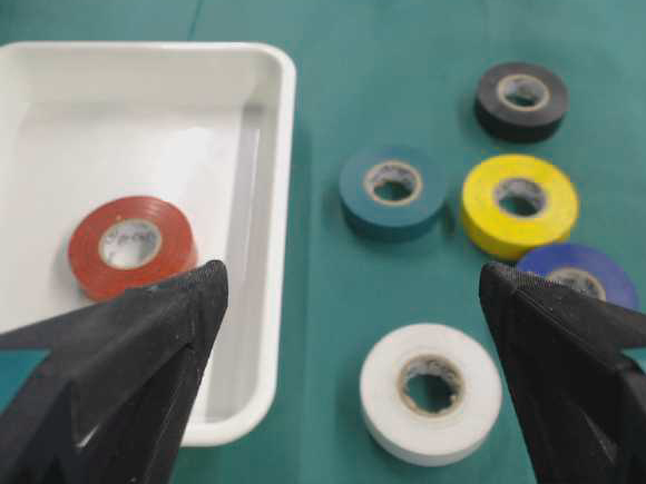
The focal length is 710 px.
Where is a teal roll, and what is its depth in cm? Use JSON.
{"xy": [392, 187], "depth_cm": 48.9}
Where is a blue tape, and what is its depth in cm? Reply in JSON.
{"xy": [550, 258], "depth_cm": 43.6}
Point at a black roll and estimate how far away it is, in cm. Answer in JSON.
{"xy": [524, 98], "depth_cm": 53.5}
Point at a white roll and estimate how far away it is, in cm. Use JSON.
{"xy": [424, 437], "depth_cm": 36.9}
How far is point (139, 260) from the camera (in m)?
0.447
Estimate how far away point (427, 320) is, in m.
0.432
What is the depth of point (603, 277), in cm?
42.8
